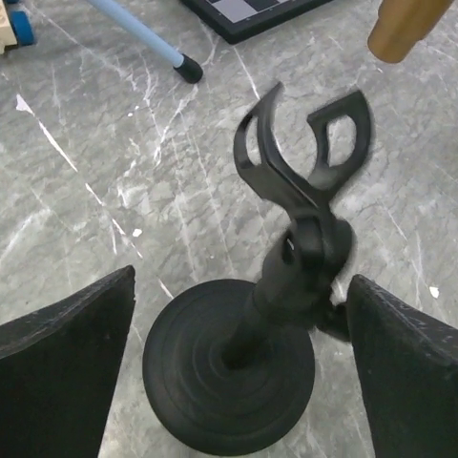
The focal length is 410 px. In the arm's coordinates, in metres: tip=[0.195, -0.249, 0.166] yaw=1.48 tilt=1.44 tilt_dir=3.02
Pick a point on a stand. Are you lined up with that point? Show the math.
Stand: pixel (230, 358)
Spot straight below the gripper: (208, 369)
Error right in the picture ≈ 0.013 m
Error up in the picture ≈ 0.005 m
Picture right, in the arm's axes = (cos(yaw), sin(yaw)) = (cos(1.48), sin(1.48)) = (0.091, 0.996)
Picture up, in the arm's axes = (-sin(yaw), cos(yaw)) = (-0.996, 0.091)
Move = error right · picture right + error up · picture up = 0.013 · (0.091, 0.996) + 0.005 · (-0.996, 0.091) = (-0.004, 0.013) m
New position = tip + move = (0.195, -0.249) + (-0.004, 0.013) = (0.191, -0.236) m
Length of the move = √((-0.004)² + 0.013²) = 0.014 m
Lined up (within 0.02 m)? 0.014 < 0.02, so yes
